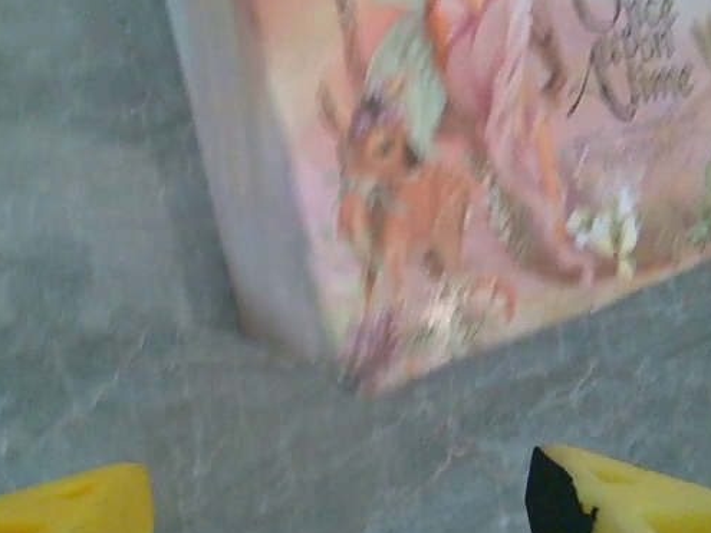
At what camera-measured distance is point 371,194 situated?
0.156m

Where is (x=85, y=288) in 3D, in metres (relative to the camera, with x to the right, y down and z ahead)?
(-0.097, 0.008, 0.199)

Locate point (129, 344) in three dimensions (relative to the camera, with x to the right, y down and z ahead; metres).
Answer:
(-0.084, 0.029, 0.206)

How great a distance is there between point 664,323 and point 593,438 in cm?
9.0

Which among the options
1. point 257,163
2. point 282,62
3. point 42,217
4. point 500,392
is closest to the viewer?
point 282,62

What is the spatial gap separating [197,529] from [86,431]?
59 millimetres

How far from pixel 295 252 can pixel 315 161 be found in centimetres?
2.5

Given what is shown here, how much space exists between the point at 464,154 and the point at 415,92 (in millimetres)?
24

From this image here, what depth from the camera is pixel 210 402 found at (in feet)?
0.725

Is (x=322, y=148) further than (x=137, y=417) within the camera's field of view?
No

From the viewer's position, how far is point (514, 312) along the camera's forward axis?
0.601ft

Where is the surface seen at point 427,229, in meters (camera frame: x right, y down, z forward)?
(0.021, -0.011, 0.166)

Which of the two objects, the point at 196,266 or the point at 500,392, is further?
the point at 500,392

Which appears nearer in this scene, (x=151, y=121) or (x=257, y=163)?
(x=257, y=163)

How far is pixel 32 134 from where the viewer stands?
19.0 cm

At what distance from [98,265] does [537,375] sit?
0.226m

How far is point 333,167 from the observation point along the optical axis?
151mm

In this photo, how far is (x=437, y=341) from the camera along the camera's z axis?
168 mm

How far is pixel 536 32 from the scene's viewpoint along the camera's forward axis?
0.188 m

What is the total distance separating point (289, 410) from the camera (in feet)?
0.778

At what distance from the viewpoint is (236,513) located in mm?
226

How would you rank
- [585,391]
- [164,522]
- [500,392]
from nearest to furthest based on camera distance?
[164,522]
[500,392]
[585,391]

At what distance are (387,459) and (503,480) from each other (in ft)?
0.244
